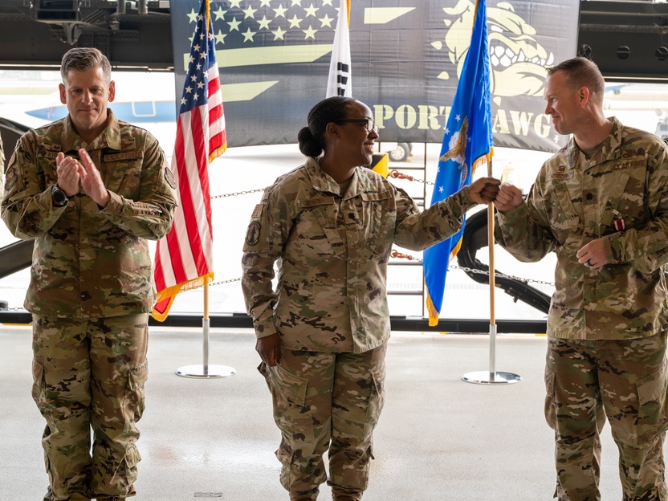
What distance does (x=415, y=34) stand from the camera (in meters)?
5.68

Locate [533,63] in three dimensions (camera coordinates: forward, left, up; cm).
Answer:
(556, -129, 121)

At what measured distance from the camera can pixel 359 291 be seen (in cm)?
254

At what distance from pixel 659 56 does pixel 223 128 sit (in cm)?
301

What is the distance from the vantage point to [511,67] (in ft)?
18.4

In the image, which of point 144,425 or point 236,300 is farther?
point 236,300

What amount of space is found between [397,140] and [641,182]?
3382mm

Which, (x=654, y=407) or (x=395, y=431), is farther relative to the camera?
(x=395, y=431)

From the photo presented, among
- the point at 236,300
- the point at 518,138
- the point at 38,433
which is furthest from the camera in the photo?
the point at 236,300

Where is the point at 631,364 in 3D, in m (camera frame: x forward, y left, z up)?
(2.45, -0.85, -0.33)

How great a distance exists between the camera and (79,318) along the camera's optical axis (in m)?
2.58

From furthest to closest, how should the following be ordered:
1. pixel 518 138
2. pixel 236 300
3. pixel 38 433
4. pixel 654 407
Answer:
1. pixel 236 300
2. pixel 518 138
3. pixel 38 433
4. pixel 654 407

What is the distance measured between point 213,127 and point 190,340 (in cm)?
167

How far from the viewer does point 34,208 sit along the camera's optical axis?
8.07 ft

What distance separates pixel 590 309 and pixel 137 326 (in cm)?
136

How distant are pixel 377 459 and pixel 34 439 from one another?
5.03ft

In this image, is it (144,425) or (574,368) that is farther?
(144,425)

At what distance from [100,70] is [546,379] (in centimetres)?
160

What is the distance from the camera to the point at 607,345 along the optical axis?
8.10ft

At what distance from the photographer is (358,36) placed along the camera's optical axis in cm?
577

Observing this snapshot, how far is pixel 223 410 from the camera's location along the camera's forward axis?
4365 millimetres

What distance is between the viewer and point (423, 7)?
223 inches

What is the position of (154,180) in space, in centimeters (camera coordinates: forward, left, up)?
(267, 55, 22)
